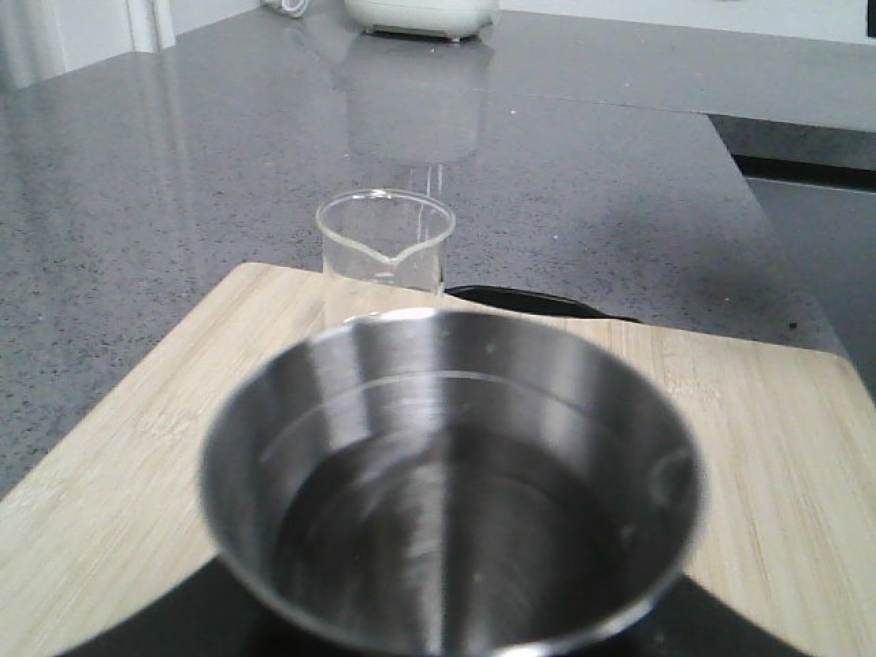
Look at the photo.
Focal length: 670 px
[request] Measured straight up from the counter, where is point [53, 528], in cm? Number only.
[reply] 1.9
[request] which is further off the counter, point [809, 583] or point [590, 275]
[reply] point [809, 583]
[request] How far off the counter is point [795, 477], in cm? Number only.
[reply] 2.0
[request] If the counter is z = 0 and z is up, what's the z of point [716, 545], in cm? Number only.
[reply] 2.0
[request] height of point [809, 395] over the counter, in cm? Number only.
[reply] 2.1
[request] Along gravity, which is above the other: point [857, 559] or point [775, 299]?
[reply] point [857, 559]
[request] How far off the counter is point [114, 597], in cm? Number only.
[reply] 2.0
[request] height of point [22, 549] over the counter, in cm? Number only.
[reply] 1.9
